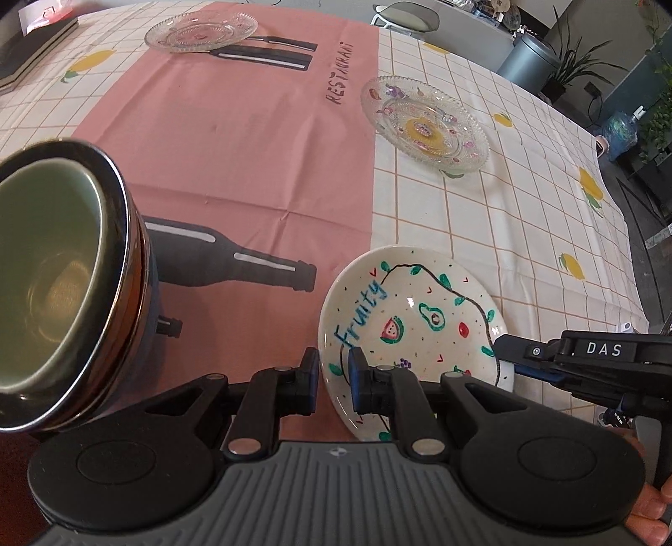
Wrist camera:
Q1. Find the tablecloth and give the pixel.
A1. x=235, y=147

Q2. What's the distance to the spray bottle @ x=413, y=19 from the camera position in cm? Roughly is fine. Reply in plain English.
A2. There isn't a spray bottle in this view.

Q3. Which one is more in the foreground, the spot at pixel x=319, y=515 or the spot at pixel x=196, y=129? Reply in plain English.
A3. Should be the spot at pixel x=319, y=515.

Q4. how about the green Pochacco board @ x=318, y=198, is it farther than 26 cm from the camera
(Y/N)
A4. I don't see the green Pochacco board anywhere in the frame.

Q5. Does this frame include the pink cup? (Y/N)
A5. N.

